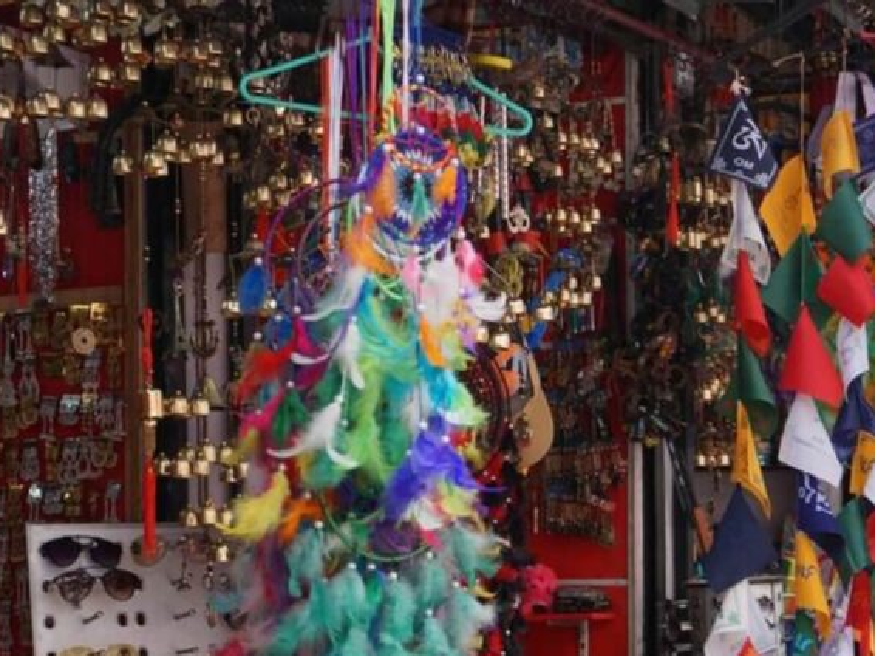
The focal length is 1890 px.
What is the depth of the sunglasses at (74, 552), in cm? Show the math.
Opposite edges: (39, 551), (123, 553)
Real size ≈ 18.8 cm
Size in the image = √((123 − 39)² + (553 − 551)²) = 84 px
Depth = focal length × real size / size in the image = 1890 × 18.8 / 84 = 423.0 cm
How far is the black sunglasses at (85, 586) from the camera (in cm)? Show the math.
Opposite edges: (44, 591), (142, 579)
Real size ≈ 22.0 cm
Size in the image = √((142 − 44)² + (591 − 579)²) = 99 px
Depth = focal length × real size / size in the image = 1890 × 22.0 / 99 = 420.0 cm
